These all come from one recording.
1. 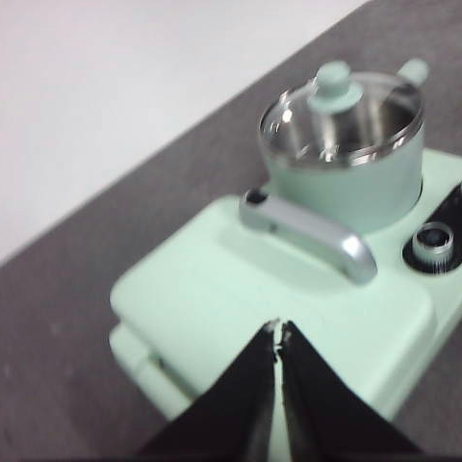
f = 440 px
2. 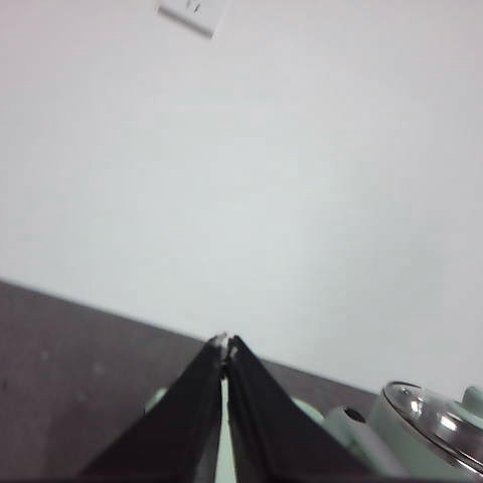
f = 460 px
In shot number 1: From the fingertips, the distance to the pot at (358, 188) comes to twenty-seven centimetres.
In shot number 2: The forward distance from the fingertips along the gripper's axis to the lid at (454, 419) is twenty-four centimetres.
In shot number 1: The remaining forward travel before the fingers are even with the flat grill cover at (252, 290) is twenty-two centimetres.
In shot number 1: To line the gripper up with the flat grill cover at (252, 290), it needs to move two centimetres left.
